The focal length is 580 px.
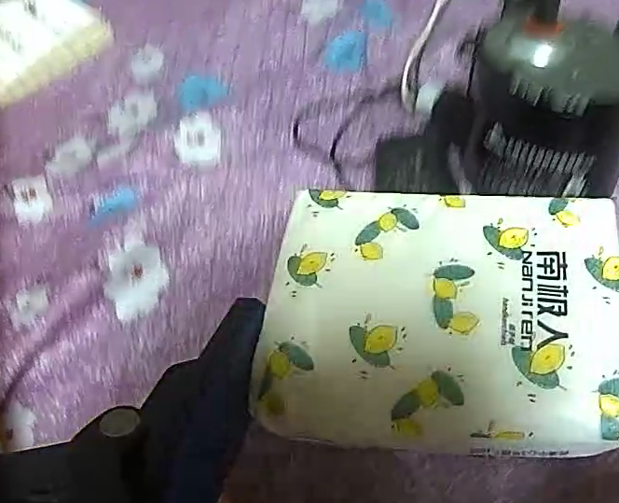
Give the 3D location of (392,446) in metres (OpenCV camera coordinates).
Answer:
(0.014, 0.036, 0.102)

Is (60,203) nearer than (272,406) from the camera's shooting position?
No

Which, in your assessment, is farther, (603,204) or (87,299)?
(87,299)

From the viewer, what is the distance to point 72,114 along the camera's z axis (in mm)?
237

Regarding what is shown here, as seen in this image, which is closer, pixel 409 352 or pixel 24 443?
pixel 409 352

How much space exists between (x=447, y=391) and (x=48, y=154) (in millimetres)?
192

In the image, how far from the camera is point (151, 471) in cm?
7.8

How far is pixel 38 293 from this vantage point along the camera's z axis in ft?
0.59

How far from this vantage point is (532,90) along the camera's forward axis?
146mm

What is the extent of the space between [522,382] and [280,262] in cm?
5.4

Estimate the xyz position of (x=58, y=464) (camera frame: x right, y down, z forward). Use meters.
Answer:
(-0.041, 0.034, 0.081)

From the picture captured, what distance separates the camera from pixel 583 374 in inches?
3.64

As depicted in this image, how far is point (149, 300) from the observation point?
0.587 ft

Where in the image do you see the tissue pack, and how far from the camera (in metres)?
[450, 323], 0.103 metres

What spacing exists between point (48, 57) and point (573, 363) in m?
0.27

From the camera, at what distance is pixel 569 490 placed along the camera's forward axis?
131mm

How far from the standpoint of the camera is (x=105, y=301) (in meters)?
0.18

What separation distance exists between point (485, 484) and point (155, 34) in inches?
9.61
